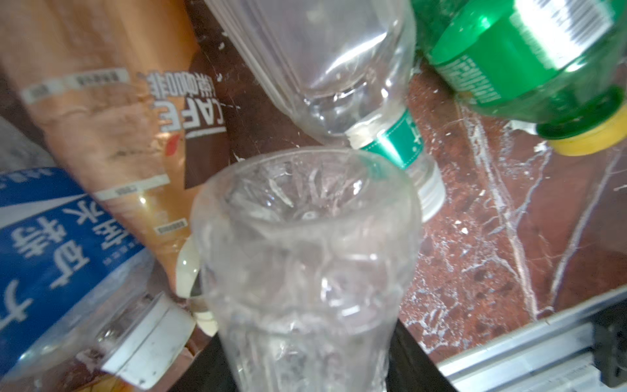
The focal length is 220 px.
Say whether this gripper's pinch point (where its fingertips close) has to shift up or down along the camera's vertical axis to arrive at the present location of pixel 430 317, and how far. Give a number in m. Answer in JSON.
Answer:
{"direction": "down", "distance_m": 0.034}

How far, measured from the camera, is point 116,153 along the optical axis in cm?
6.9

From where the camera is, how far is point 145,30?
0.067m

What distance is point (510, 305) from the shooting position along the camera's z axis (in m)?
0.174

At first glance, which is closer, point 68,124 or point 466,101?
point 68,124

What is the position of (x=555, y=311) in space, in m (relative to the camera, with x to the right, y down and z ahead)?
(0.201, 0.089, 0.181)

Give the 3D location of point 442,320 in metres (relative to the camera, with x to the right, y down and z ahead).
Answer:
(0.099, 0.089, 0.166)

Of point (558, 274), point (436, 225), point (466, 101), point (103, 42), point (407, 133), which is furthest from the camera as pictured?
point (558, 274)

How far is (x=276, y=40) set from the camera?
0.228 ft

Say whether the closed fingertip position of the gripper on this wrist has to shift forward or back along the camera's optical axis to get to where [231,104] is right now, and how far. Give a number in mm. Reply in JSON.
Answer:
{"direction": "forward", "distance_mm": 26}

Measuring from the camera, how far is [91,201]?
0.089 m

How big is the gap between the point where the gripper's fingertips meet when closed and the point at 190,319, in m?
0.059

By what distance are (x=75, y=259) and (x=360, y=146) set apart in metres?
0.111

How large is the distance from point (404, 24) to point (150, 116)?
3.41 inches

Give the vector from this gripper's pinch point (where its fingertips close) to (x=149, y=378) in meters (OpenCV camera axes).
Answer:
(-0.068, 0.021, -0.002)

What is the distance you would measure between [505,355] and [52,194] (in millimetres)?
302

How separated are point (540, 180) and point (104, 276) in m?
0.258

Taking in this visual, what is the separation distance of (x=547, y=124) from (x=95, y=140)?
0.202 metres

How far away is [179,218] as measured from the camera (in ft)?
0.277

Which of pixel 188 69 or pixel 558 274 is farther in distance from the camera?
pixel 558 274

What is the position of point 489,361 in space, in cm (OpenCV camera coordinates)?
(14.5, 12.7, 18.0)

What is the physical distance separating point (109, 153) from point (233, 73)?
0.237ft

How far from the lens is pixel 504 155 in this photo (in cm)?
15.1

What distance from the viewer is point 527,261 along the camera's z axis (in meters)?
0.169

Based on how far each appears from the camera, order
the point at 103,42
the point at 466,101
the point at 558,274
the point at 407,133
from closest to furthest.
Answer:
the point at 103,42
the point at 407,133
the point at 466,101
the point at 558,274

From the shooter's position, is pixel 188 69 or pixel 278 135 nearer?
pixel 188 69

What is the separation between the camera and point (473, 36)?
3.56 inches
